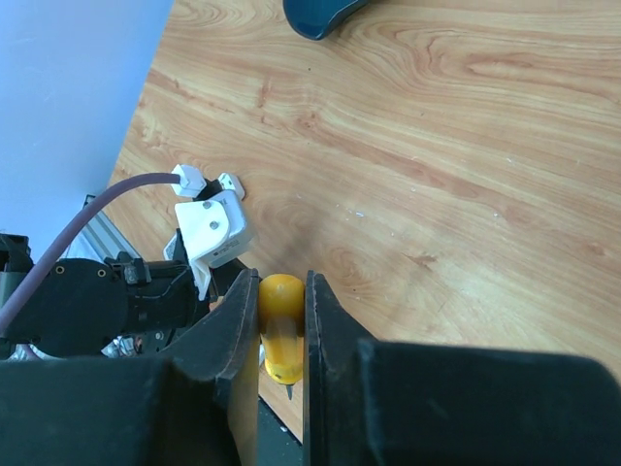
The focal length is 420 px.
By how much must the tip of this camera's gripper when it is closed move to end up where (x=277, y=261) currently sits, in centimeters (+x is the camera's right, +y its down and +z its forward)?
(-1.8, 1.3, 29.0)

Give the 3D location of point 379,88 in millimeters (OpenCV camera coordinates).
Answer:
(64, -134, 391)

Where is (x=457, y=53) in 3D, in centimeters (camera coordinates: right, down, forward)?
(12.0, -14.7, 34.8)

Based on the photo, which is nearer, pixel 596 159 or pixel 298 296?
pixel 298 296

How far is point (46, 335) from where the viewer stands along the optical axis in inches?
8.50

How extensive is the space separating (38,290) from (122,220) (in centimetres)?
49.4

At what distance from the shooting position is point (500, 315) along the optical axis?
0.978ft

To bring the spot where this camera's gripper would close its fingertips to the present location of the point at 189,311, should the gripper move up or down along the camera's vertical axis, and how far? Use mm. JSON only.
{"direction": "down", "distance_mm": 42}

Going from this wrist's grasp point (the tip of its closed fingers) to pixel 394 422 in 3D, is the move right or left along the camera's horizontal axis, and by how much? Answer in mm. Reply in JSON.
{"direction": "right", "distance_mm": 23}

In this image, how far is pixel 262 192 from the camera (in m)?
0.469

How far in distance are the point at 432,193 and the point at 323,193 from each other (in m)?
0.110

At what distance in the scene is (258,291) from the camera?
0.124 meters

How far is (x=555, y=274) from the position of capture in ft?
0.925

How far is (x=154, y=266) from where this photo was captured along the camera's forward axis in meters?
0.318

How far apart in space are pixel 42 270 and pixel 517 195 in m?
0.307

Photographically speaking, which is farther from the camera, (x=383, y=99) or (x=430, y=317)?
(x=383, y=99)

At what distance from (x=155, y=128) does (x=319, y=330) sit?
0.642m

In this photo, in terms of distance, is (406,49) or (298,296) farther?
(406,49)

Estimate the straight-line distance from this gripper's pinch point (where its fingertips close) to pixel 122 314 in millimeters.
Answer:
133

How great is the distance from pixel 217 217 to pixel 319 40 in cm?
27.6

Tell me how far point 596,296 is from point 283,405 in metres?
0.276

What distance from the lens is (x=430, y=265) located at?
0.335 m

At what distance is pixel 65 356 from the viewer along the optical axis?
0.221 m

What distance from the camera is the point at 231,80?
0.539 meters

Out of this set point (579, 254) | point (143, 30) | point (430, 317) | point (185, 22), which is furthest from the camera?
point (143, 30)

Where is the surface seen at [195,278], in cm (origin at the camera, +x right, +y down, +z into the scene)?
(-8.4, 3.3, 29.8)

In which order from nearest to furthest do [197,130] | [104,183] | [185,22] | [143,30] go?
[197,130], [185,22], [143,30], [104,183]
